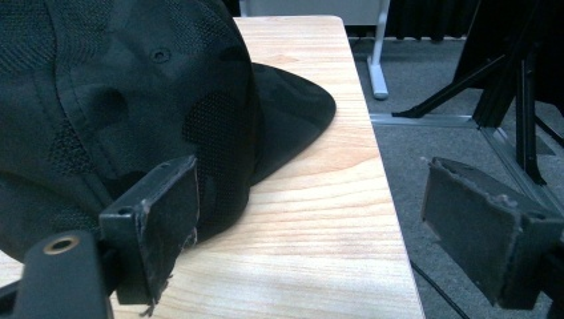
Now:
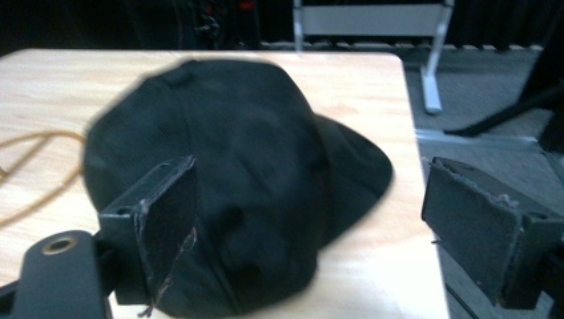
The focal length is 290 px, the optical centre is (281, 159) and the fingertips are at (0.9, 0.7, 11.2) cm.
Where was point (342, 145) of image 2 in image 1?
[280, 86]
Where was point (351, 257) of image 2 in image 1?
[290, 185]
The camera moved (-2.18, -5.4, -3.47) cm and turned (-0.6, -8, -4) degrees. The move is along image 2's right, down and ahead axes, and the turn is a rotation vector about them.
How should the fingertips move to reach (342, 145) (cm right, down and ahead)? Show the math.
In image 1: (280, 86)
Lens distortion: small
With the camera's turn undone = (280, 86) rotated by (0.6, 8, 4) degrees = (326, 84)
Parallax in y = 84 - 145 = -61 px
Pixels from centre = 84 - 159 = -75 px
Depth = (focal length · move down - pixels from centre · move ahead) / parallax = (290 · (-5.4) - (-75) · (-3.47)) / (-61) = (-1566 - 260.25) / (-61) = -1826.25 / (-61) = 29.9 cm
Right of the camera = (x - centre x) · depth / focal length = (342 - 281) · 29.9 / 290 = 6.3 cm
Down from the camera = (y - centre y) · depth / focal length = (145 - 159) · 29.9 / 290 = -1.4 cm
From the fingertips = (right, down, depth) - fingertips = (6.3, -1.4, 29.9) - (0.9, 0.7, 11.2) = (5.4, -2.1, 18.7) cm
Between the fingers? no
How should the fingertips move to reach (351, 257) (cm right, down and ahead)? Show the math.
In image 1: (290, 185)
Lens distortion: small
With the camera's turn undone = (290, 185) rotated by (0.6, 8, 4) degrees = (329, 184)
Parallax in y = 184 - 257 = -73 px
Pixels from centre = 184 - 159 = 25 px
Depth = (focal length · move down - pixels from centre · move ahead) / parallax = (290 · (-5.4) - 25 · (-3.47)) / (-73) = (-1566 - (-86.75)) / (-73) = -1479.25 / (-73) = 20.3 cm
Right of the camera = (x - centre x) · depth / focal length = (351 - 281) · 20.3 / 290 = 4.9 cm
Down from the camera = (y - centre y) · depth / focal length = (257 - 159) · 20.3 / 290 = 6.9 cm
From the fingertips = (right, down, depth) - fingertips = (4.9, 6.9, 20.3) - (0.9, 0.7, 11.2) = (4.0, 6.2, 9.1) cm
Between the fingers? no
